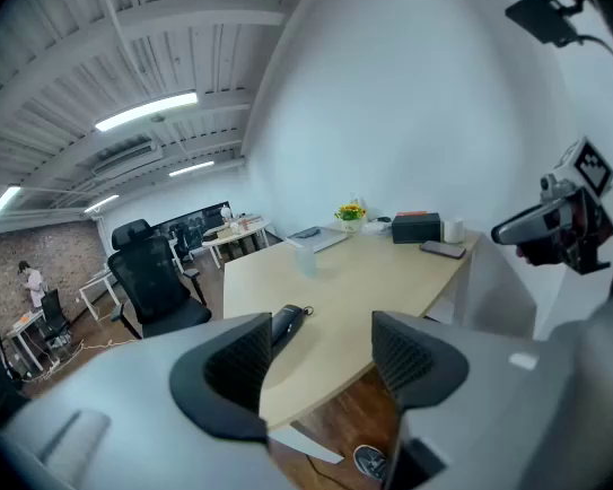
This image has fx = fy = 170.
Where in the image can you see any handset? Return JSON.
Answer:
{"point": [287, 322]}
